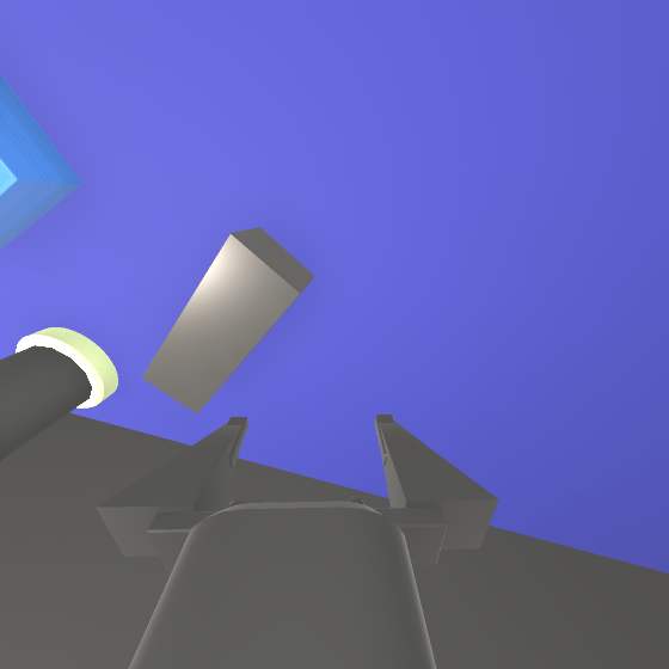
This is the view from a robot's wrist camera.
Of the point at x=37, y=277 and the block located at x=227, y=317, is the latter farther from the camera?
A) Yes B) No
B
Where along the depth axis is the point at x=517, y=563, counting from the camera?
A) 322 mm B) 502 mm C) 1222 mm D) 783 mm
B
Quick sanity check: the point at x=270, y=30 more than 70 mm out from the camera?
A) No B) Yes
B
